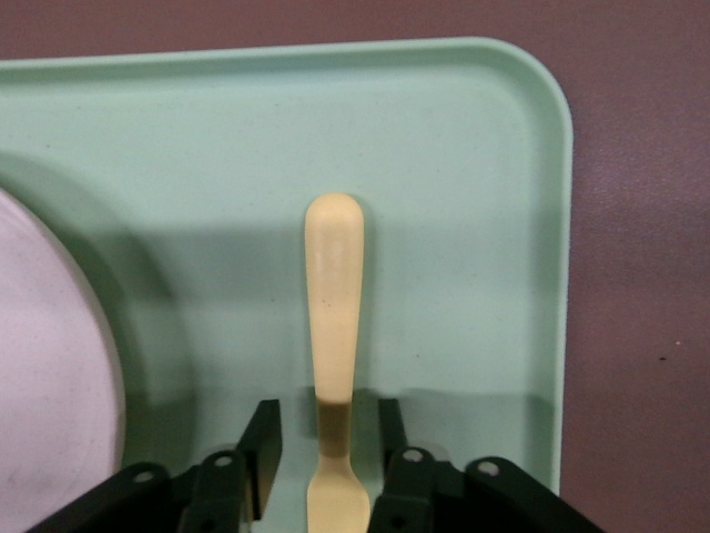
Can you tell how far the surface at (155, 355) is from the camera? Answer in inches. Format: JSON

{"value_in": 6.7}

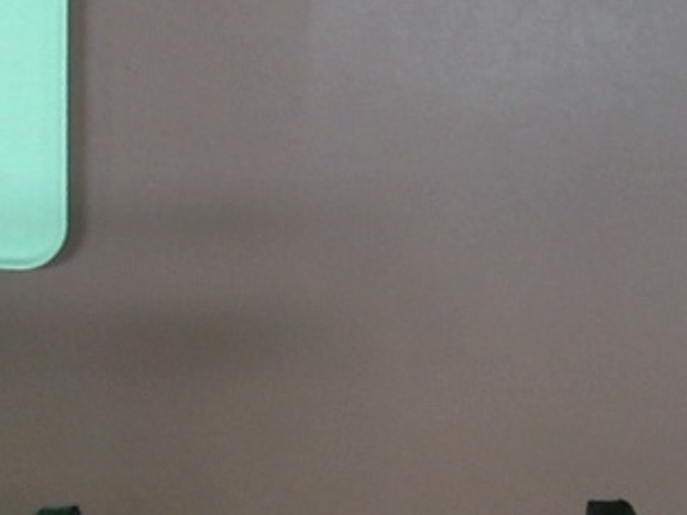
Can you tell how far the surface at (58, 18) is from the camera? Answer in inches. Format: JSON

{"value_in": 24.5}

